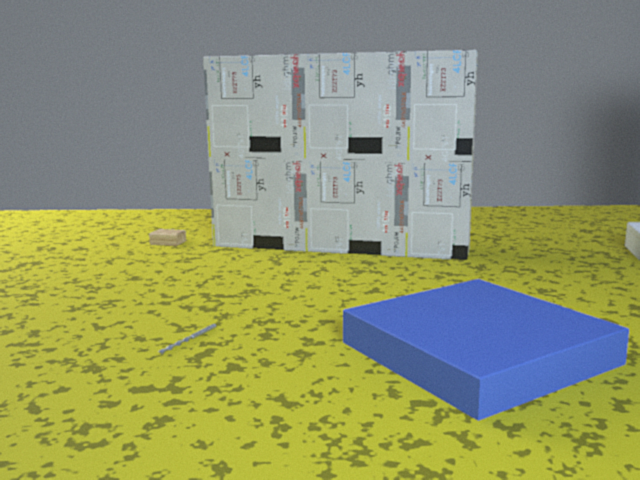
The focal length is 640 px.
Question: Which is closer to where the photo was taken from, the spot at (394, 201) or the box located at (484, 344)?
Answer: the box located at (484, 344)

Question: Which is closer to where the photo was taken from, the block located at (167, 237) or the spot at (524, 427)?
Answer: the spot at (524, 427)

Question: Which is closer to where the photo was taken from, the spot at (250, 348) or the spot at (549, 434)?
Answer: the spot at (549, 434)

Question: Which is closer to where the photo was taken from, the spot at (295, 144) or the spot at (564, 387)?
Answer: the spot at (564, 387)

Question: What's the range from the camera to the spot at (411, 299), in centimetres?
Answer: 45 centimetres

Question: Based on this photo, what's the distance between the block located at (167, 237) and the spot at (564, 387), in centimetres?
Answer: 47 centimetres

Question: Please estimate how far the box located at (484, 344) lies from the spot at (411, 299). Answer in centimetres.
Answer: 9 centimetres

